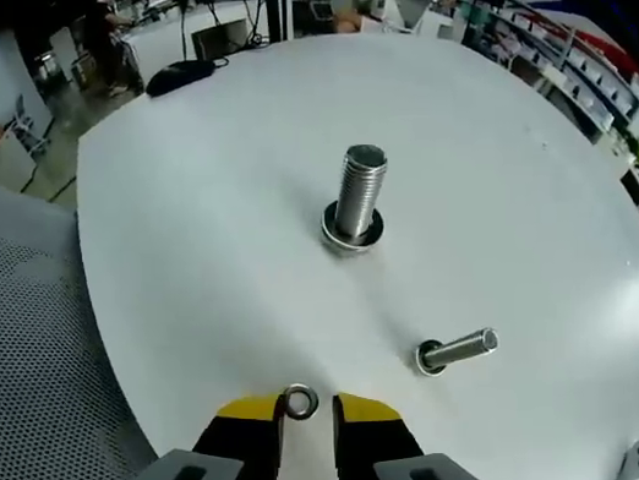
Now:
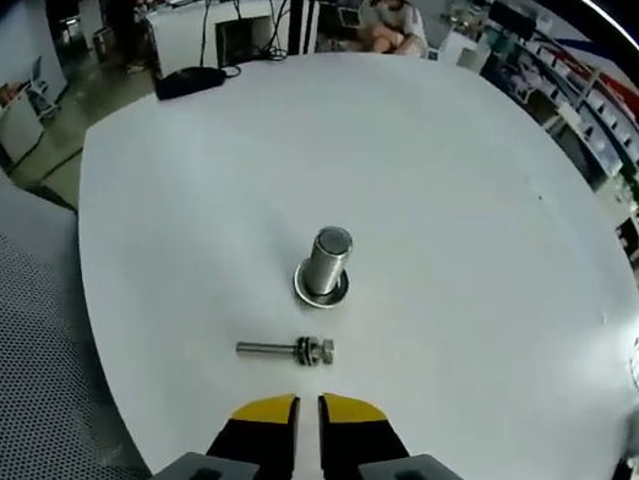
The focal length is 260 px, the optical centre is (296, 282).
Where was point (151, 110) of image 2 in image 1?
[143, 107]
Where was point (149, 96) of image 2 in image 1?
[140, 97]
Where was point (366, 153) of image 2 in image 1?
[370, 111]
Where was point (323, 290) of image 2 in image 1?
[357, 229]
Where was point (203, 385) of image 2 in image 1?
[228, 362]
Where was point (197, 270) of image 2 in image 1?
[209, 235]
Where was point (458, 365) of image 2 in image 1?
[510, 306]
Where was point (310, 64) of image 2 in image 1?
[295, 46]
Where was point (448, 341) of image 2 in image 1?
[495, 280]
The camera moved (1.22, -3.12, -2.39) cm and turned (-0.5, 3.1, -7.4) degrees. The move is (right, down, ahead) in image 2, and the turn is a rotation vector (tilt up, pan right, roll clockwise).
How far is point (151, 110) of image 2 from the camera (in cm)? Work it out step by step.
In image 1: (143, 107)
Lens distortion: too large to triangulate
Depth by eye ~ 27.5 cm
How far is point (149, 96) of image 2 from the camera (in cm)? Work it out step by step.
In image 1: (140, 97)
Lens distortion: too large to triangulate
Depth by eye ~ 29.7 cm
